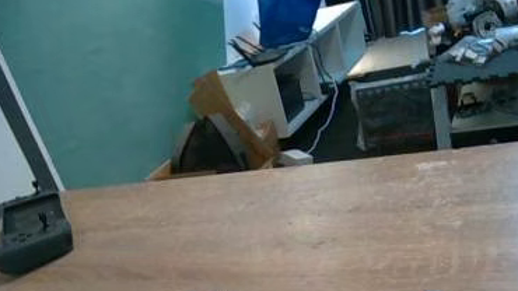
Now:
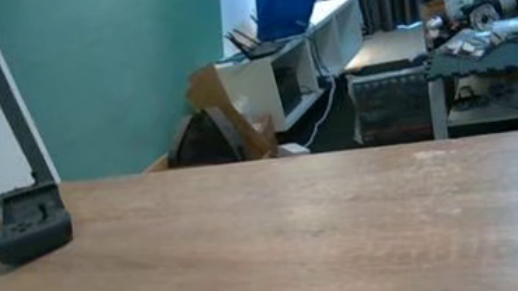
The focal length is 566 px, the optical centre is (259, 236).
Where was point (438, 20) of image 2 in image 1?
[441, 27]
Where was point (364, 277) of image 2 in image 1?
out of view
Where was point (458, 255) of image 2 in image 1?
[458, 268]
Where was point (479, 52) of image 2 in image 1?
[482, 59]
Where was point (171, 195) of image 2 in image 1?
[172, 204]
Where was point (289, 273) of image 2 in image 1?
[288, 286]
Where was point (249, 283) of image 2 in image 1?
out of view
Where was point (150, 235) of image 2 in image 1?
[150, 246]
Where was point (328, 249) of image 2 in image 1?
[328, 261]
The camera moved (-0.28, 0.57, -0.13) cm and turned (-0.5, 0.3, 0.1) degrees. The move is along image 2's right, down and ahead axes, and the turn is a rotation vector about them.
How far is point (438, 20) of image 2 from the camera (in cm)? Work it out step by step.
In image 1: (441, 27)
Lens distortion: small
Without the rotation = (441, 27) rotated by (0.5, -0.3, -0.1) degrees = (438, 21)
Shift in y = 21 − 20 = 1 px, too small to triangulate
Depth ≈ 201.0 cm
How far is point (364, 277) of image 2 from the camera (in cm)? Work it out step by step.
In image 1: out of view, so can't triangulate
Depth ≈ 40.4 cm
